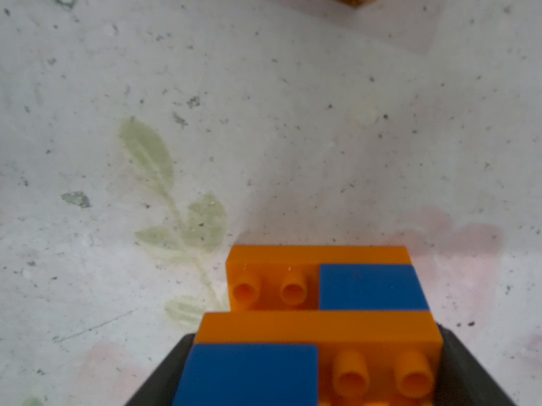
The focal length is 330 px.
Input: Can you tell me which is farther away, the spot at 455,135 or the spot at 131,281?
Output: That would be the spot at 131,281.
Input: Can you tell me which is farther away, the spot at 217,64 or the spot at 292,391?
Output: That would be the spot at 217,64.
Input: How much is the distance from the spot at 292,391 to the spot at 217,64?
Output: The distance is about 8.3 cm.
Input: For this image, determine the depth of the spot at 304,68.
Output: Depth: 9.5 cm.
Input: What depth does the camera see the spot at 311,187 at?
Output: About 11.2 cm.
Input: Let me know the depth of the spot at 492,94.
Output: Roughly 8.9 cm.
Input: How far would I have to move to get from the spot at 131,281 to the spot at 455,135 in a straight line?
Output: Somewhere around 12.9 cm.
